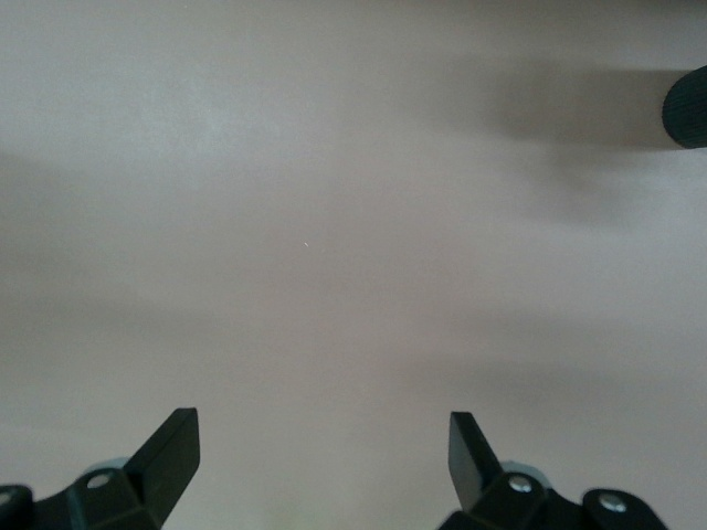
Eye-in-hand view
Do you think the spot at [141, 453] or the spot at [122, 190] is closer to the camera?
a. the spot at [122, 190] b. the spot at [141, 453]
b

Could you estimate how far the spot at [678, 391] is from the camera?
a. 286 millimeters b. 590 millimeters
b

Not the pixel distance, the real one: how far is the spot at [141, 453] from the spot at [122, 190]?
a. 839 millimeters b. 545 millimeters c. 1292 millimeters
b

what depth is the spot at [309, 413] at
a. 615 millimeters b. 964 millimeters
a

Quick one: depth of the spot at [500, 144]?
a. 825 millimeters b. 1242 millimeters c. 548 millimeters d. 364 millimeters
c

